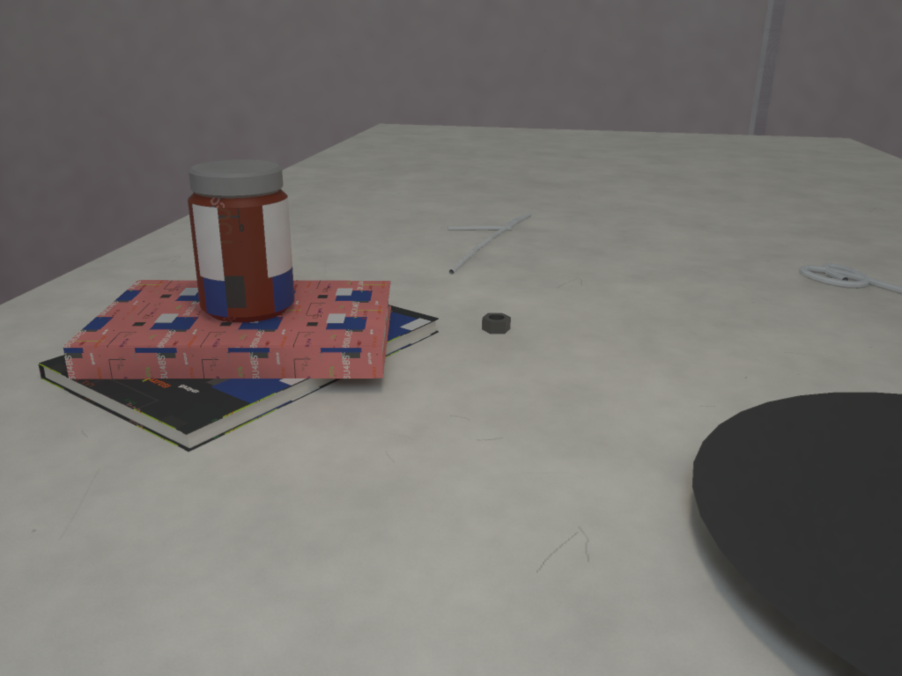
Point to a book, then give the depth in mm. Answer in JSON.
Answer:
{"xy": [217, 349], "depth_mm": 471}

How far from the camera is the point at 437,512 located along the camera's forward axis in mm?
369

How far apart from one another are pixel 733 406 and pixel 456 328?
21.3 cm

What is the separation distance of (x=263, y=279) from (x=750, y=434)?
30.5 cm

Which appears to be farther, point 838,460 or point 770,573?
point 838,460

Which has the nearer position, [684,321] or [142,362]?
[142,362]

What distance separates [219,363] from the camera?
0.474 metres

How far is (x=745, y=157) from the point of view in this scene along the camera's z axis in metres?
1.421

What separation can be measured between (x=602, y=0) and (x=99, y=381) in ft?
8.947

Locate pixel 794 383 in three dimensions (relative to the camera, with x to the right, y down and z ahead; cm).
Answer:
(22.7, 3.0, 51.0)

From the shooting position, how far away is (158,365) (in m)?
0.473

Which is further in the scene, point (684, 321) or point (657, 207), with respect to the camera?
point (657, 207)

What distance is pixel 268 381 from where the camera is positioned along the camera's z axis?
475 millimetres

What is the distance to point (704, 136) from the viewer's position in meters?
1.699

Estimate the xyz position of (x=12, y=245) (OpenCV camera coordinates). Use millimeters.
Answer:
(-1661, -352, 2925)

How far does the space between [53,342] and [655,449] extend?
16.77 inches

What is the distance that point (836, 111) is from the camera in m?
2.999

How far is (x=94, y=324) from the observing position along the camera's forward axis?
0.501m
